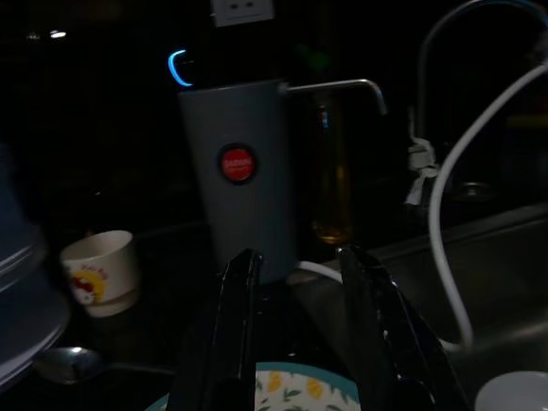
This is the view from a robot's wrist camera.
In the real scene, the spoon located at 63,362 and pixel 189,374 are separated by 38 cm, point to point.
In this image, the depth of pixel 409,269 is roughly 55 cm.
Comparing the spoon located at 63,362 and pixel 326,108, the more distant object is pixel 326,108.
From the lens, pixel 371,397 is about 7 cm away.
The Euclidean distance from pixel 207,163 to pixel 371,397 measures 38 cm.
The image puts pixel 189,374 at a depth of 7 cm.
